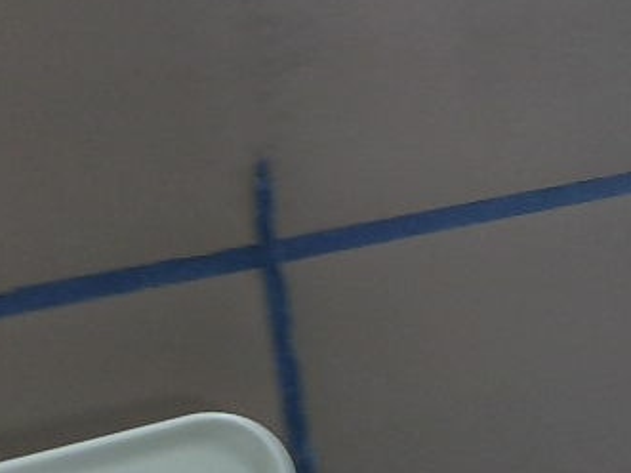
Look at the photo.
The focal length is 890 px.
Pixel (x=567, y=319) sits 15.7in from the camera.
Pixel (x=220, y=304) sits 14.4in from the camera.
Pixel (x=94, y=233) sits 14.1in from the camera.
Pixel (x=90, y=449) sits 13.7in from the camera.
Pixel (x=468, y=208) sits 15.5in from the camera.
